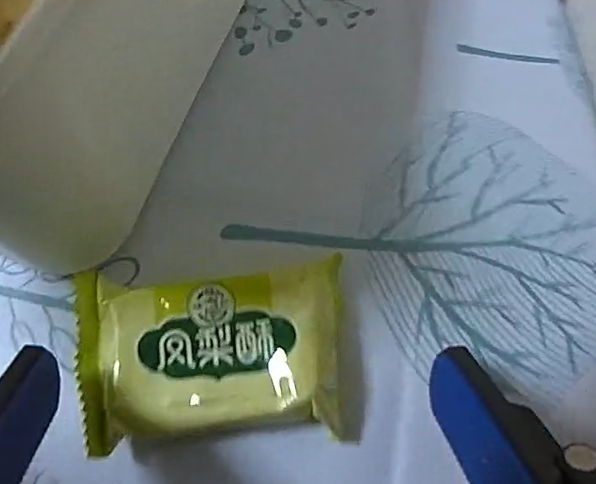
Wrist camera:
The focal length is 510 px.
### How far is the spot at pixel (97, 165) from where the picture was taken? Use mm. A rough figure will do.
108

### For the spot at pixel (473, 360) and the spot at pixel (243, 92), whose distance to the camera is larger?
spot at pixel (243, 92)

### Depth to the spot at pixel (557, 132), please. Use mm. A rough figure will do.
164

